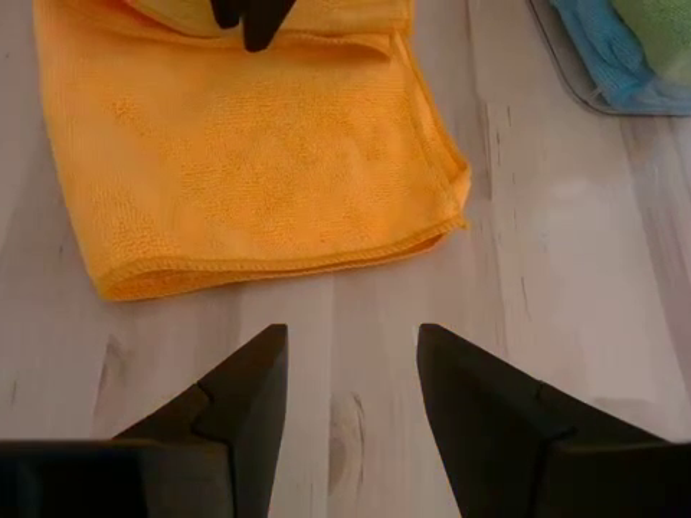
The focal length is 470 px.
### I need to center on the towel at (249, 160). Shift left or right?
left

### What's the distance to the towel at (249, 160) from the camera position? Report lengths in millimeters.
223

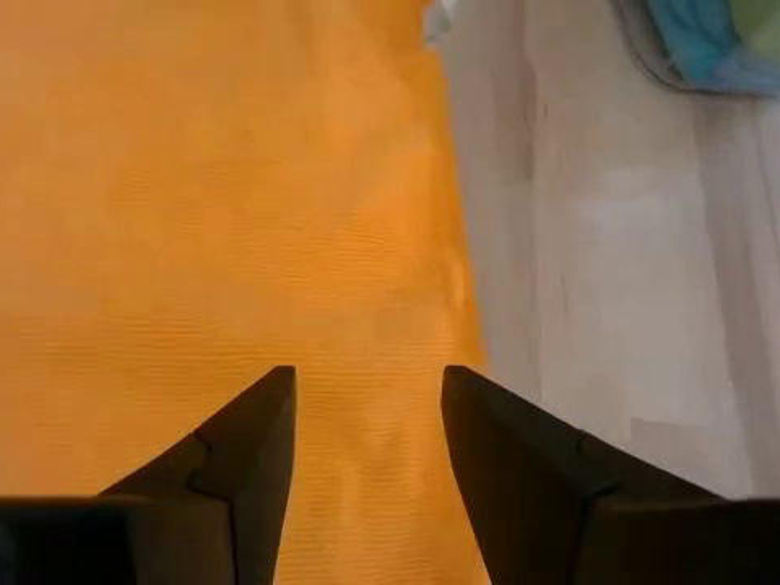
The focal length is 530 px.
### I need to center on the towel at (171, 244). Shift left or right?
left

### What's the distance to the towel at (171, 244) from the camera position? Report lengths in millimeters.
188

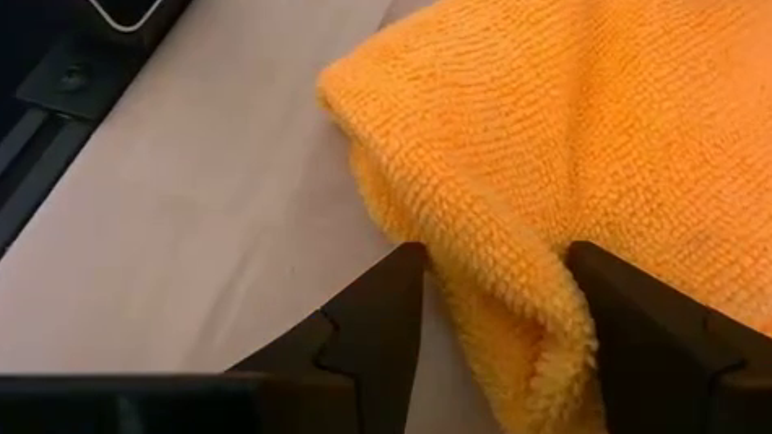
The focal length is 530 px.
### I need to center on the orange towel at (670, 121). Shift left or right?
right

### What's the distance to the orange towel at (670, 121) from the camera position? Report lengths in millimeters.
126

